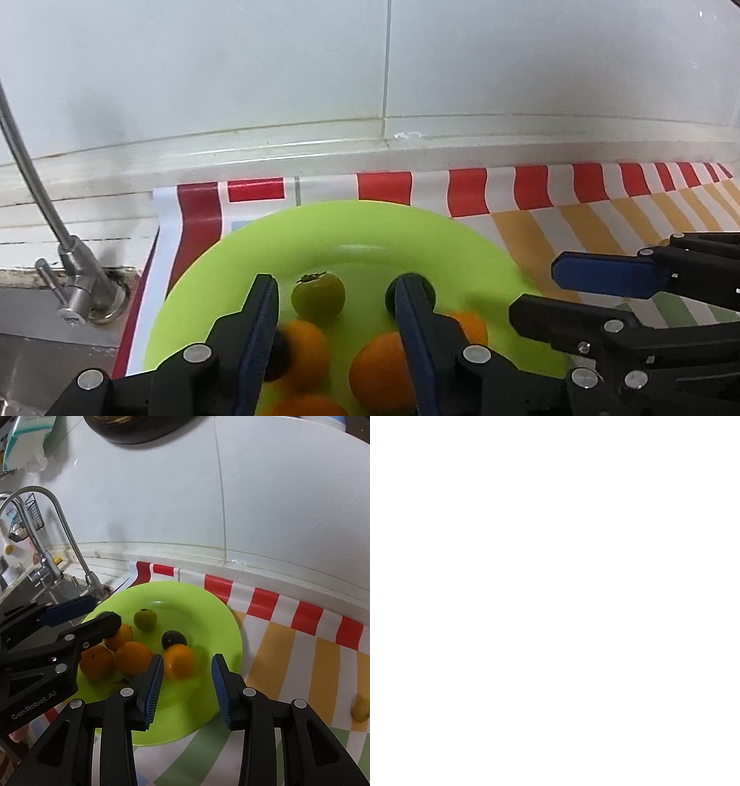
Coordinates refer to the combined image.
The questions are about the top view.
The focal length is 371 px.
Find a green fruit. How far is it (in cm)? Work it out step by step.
Location: (318, 294)
Opposite edges: (293, 288), (344, 305)
Apparent size = √((344 − 293)² + (305 − 288)²) = 54 px
Physical size ≈ 2.9 cm
Depth = focal length × physical size / apparent size = 371 × 2.9 / 54 = 19.9 cm
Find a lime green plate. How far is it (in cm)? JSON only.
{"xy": [358, 227], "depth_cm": 24.0}
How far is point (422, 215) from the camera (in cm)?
24.2
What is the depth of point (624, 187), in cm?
29.4
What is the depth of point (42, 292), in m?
0.221
